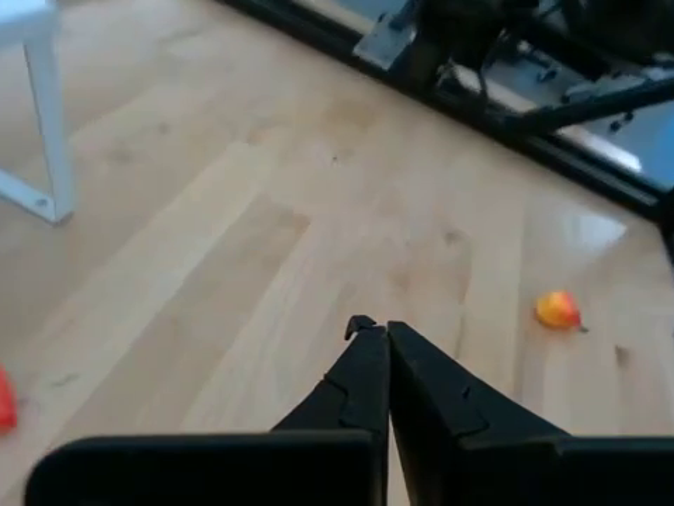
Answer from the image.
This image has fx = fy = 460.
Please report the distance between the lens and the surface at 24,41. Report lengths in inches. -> Around 7.9 in.
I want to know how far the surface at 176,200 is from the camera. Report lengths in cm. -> Around 33.5 cm.
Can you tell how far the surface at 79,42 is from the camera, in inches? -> Around 16.7 in.
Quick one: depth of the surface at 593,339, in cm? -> Around 38.2 cm.
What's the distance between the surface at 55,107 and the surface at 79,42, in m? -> Around 0.241 m.
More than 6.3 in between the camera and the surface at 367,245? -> Yes.
